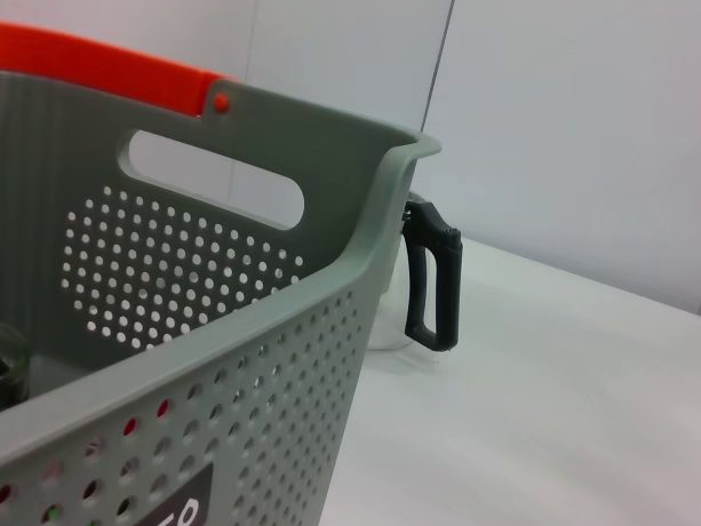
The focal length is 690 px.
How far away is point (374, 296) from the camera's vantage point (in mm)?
281

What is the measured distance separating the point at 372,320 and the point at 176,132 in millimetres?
152

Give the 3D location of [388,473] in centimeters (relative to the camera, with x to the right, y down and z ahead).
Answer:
(2.1, 11.9, 39.2)

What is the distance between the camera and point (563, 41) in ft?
2.66

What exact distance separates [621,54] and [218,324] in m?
0.75

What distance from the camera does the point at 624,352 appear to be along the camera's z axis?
636 millimetres

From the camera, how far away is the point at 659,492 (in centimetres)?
43.4

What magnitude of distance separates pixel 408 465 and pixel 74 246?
0.747 feet

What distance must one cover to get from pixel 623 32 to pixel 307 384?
2.293 ft

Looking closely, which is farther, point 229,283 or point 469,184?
point 469,184

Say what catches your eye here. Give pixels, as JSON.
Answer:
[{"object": "black handle", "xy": [431, 279]}]

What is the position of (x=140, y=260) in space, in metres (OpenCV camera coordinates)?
(-0.116, -0.002, 0.385)

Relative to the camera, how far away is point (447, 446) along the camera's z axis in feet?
1.42

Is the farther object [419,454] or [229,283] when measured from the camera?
[419,454]

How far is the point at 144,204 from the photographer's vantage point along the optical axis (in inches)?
14.89

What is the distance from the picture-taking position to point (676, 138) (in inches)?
31.10

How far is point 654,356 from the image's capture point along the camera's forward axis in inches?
25.39

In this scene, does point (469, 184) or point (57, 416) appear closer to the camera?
point (57, 416)
